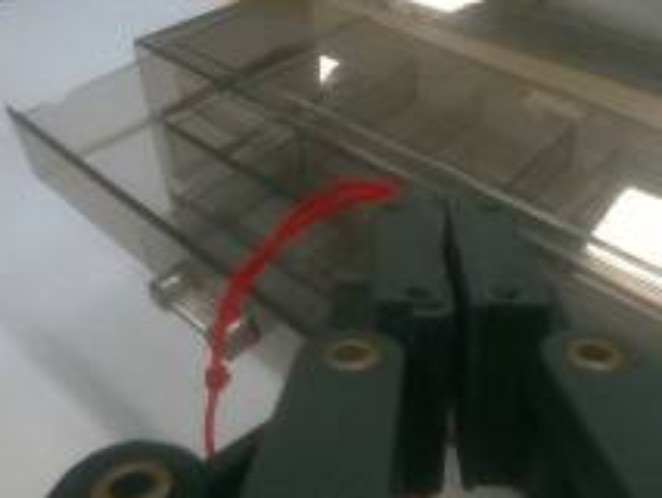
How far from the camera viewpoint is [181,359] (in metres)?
0.281

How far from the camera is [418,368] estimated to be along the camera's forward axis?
0.077 metres

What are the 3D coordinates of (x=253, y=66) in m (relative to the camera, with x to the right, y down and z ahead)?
(-0.031, -0.073, 0.270)

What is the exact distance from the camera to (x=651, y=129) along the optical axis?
0.227 meters

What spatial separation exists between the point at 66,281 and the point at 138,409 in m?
0.083

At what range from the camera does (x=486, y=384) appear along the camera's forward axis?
0.250 ft

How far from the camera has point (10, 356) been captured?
0.941 ft

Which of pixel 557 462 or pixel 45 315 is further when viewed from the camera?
pixel 45 315

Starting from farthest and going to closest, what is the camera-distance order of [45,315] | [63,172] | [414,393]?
[45,315], [63,172], [414,393]

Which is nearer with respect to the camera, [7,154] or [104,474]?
[104,474]

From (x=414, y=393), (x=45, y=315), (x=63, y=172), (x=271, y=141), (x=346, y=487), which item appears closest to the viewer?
(x=346, y=487)

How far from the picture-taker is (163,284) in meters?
0.185

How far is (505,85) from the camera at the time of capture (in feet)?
0.835

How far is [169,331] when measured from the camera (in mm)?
292

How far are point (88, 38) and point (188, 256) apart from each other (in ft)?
1.236

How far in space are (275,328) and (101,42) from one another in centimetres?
39.8

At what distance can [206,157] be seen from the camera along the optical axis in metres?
0.270

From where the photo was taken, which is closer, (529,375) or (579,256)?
(529,375)

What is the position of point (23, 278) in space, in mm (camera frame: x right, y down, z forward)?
(-140, 13, 320)

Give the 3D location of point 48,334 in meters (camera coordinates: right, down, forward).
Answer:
(-0.118, 0.035, 0.295)

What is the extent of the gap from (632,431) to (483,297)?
0.022m

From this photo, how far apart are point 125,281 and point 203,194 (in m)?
0.068

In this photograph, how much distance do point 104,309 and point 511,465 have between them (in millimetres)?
254
